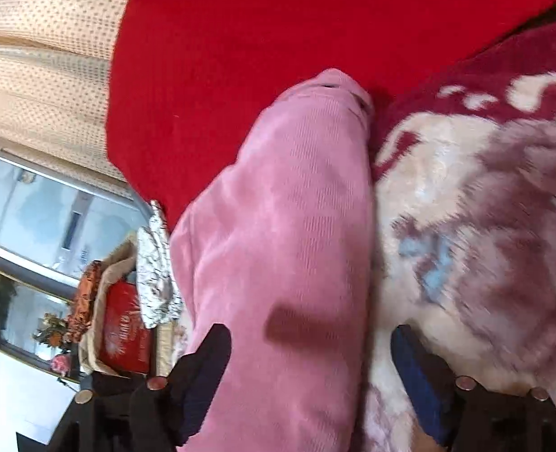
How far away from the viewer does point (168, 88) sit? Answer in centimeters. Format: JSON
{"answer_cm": 43.5}

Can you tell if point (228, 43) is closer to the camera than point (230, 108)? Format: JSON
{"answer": true}

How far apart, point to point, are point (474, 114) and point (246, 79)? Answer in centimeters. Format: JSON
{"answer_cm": 29.1}

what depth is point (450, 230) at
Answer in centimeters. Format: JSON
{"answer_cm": 11.1}

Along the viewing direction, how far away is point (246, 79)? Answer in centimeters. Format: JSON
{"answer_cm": 33.2}

